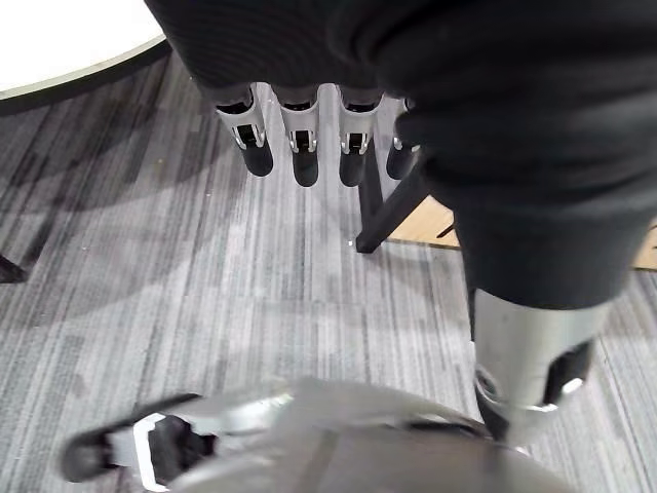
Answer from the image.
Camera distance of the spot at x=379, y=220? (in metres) The spot at x=379, y=220 has a depth from the camera of 0.632 m.
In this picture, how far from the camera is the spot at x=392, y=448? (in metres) In this image, the depth of the spot at x=392, y=448 is roughly 0.161 m.
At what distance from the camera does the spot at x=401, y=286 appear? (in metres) The range from the camera to the spot at x=401, y=286 is 0.721 m.
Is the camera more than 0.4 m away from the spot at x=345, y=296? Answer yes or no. yes
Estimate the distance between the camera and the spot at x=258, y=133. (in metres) The image puts the spot at x=258, y=133 at a depth of 0.143 m.
